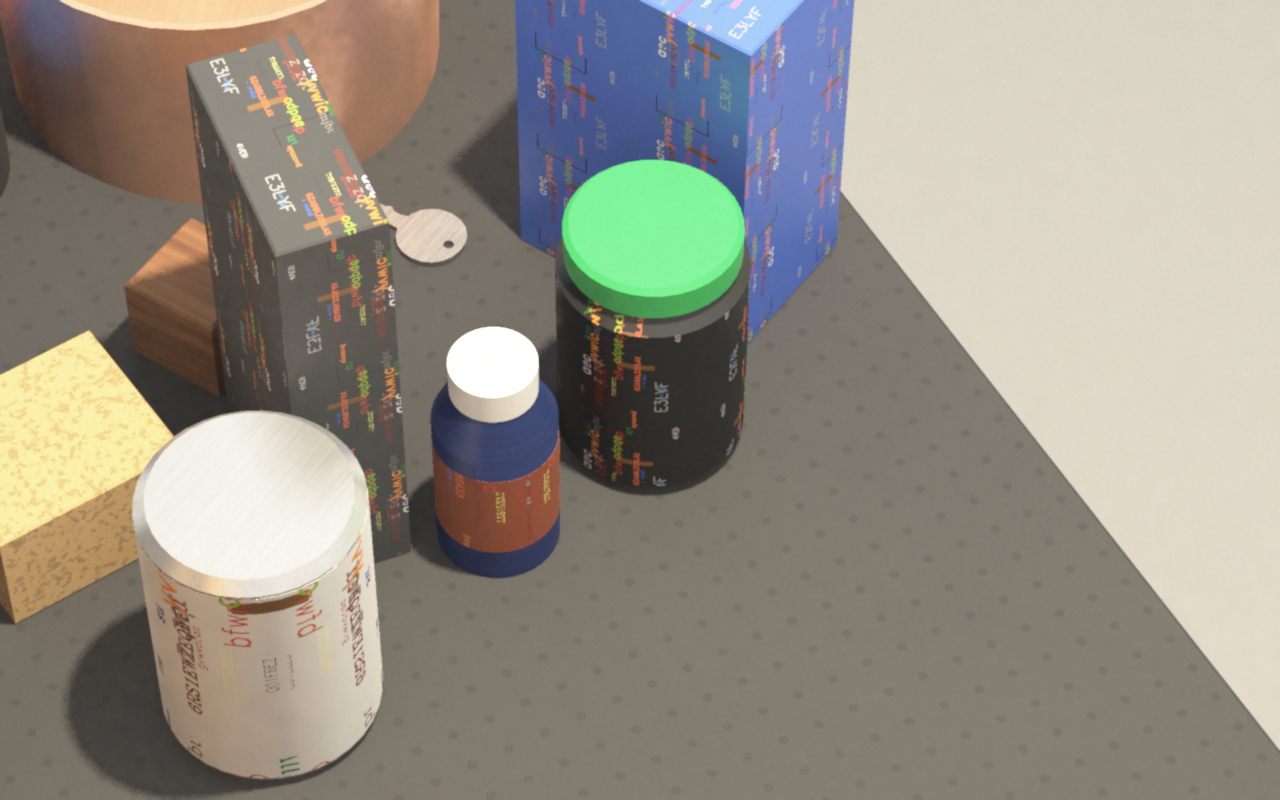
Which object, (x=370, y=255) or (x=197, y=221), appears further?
(x=197, y=221)

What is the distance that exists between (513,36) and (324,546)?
35.0cm

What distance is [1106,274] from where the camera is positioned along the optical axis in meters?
2.317

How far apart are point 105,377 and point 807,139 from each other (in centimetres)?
25.7

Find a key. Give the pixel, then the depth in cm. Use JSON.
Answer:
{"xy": [428, 236], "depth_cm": 139.3}

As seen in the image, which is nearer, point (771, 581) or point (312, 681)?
point (312, 681)

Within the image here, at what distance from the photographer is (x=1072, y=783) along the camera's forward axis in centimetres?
124.7

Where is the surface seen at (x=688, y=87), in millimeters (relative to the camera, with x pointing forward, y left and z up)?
(1272, -16, 105)

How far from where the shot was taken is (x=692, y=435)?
1299 mm

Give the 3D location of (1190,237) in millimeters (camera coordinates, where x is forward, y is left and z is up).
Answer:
(2336, -341, 101)

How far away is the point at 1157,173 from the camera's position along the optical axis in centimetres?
237.0

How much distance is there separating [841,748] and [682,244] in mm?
176

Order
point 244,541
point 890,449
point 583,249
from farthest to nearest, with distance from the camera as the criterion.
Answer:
point 890,449, point 583,249, point 244,541

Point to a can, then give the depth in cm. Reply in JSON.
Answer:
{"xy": [260, 593], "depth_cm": 116.2}

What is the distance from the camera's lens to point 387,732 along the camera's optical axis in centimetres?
125.8

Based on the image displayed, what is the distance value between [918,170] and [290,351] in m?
1.212

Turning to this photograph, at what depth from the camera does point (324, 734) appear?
1231 millimetres

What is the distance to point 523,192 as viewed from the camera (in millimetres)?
1374

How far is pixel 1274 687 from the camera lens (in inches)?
83.64
